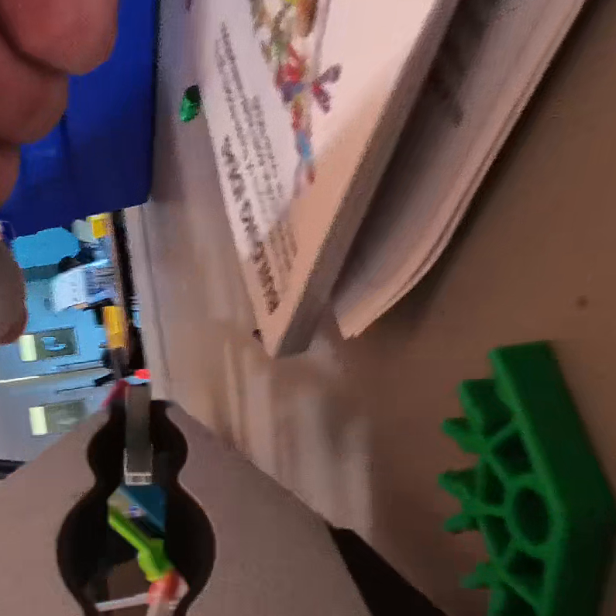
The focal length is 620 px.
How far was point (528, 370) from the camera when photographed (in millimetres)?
77

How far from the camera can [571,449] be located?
0.072 m

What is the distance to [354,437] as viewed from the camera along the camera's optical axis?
129mm

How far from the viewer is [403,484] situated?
4.37 inches

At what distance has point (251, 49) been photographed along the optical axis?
0.407 feet

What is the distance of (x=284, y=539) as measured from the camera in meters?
0.089

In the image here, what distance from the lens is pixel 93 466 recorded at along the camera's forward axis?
10.1 centimetres

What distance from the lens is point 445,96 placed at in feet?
0.298

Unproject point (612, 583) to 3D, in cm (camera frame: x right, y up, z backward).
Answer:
(3.0, -3.0, -6.9)

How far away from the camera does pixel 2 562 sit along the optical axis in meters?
0.074
